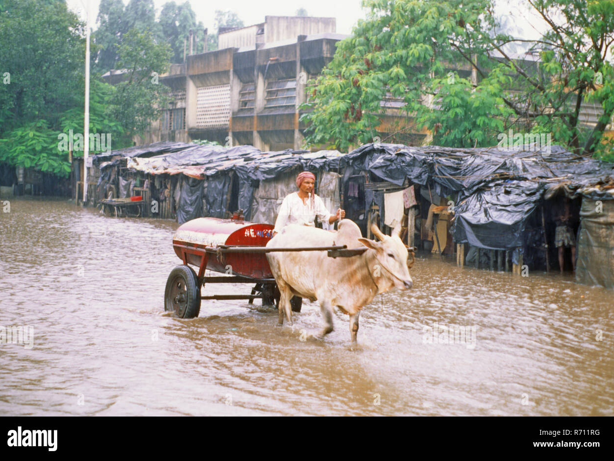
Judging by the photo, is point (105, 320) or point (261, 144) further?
point (261, 144)

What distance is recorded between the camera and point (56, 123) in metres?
40.7

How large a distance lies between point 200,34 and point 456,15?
4624cm

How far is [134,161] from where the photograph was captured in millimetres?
30159

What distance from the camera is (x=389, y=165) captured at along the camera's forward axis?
1723 centimetres

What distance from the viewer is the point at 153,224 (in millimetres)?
26107

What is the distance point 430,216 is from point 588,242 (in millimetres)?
5799

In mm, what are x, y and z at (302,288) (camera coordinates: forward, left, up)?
(7394, 49, -667)

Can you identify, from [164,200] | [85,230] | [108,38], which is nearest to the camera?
[85,230]

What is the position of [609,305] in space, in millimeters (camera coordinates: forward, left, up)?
(10316, -4866, -1206)

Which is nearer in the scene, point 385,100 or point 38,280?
point 38,280

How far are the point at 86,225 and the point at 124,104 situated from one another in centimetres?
1951

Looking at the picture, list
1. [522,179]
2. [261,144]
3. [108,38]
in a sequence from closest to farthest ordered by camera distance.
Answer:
[522,179], [261,144], [108,38]

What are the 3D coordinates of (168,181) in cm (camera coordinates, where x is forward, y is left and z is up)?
(2890, 626, 223)

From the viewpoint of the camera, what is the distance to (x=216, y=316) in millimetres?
8658

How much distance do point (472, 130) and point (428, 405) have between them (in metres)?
16.8

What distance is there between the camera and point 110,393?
213 inches

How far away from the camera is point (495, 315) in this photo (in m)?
9.37

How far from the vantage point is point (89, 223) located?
24.7 m

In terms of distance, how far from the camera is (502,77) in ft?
66.2

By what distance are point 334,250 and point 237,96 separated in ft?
109

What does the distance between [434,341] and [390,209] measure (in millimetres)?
10313

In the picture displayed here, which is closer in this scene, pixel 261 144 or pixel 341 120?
pixel 341 120
